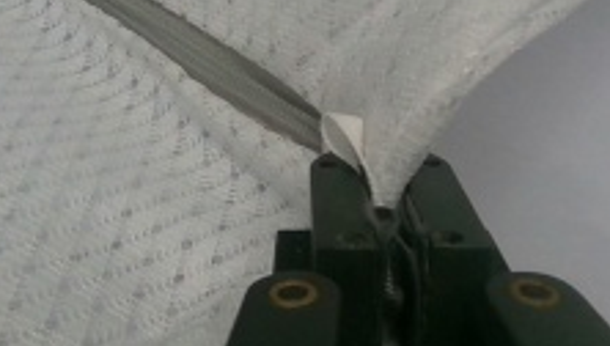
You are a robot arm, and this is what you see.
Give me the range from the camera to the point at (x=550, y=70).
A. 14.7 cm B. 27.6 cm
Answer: A. 14.7 cm
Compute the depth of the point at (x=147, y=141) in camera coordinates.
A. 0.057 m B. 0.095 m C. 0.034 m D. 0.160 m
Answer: D. 0.160 m
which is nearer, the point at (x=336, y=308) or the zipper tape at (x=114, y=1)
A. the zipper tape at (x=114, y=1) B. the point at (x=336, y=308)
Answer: B. the point at (x=336, y=308)
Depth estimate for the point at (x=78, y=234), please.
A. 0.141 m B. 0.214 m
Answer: A. 0.141 m
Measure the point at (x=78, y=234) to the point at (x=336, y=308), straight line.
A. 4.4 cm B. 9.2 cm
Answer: B. 9.2 cm
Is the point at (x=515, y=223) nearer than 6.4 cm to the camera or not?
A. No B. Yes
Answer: A. No
